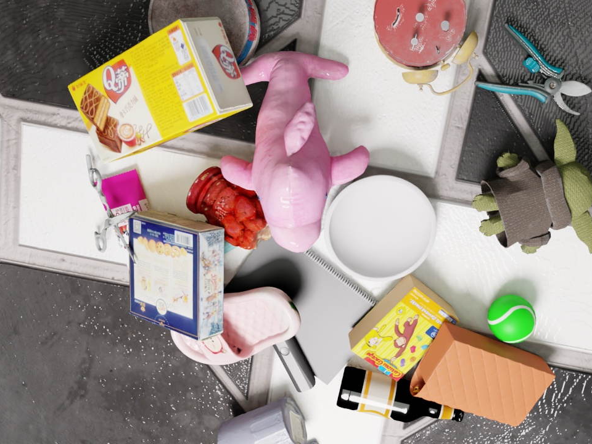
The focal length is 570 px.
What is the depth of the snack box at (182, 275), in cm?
74.5
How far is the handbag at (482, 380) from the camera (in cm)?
79.2
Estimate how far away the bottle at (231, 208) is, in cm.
75.1
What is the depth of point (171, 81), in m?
0.658
